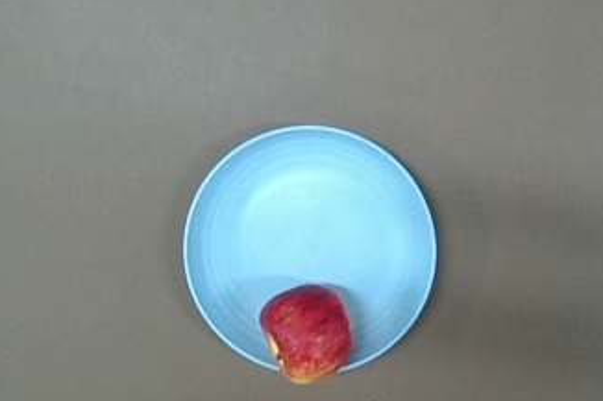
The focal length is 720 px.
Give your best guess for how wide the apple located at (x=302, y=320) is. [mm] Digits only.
60
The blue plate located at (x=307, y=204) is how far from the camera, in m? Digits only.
0.582
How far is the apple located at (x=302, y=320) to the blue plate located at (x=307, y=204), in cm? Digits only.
10.2
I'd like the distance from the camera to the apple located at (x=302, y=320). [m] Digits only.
0.528
